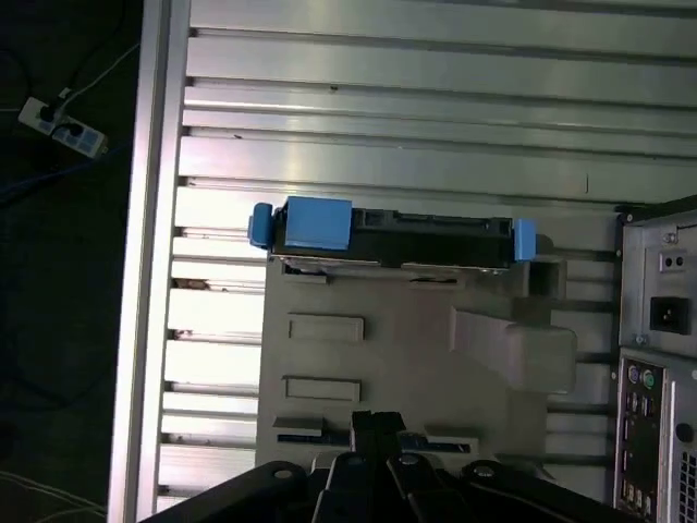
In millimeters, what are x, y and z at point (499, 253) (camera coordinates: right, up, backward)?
(64, 5, -180)

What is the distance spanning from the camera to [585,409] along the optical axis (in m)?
0.331

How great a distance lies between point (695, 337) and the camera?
273 millimetres

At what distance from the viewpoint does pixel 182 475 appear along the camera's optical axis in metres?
0.329

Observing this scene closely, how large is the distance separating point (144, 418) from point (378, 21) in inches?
14.20

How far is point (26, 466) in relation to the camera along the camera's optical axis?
114.3 centimetres

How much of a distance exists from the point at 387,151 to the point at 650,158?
211 mm

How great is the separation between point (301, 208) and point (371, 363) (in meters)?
0.179

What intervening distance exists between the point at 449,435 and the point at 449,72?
10.88 inches

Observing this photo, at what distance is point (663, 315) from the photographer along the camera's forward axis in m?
0.297

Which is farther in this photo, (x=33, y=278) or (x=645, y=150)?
(x=33, y=278)

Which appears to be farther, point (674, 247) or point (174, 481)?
point (174, 481)

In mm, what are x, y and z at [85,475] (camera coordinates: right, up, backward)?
(-697, -560, -1144)

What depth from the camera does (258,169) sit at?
33.8 centimetres

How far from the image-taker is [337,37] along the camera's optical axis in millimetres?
343

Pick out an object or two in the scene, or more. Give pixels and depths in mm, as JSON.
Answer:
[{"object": "slatted bench", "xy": [436, 109], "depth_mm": 340}, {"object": "disk", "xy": [392, 239], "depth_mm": 180}, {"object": "plate", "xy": [414, 361], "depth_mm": 324}]

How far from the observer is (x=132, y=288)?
1.092ft

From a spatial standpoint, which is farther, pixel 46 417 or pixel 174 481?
pixel 46 417
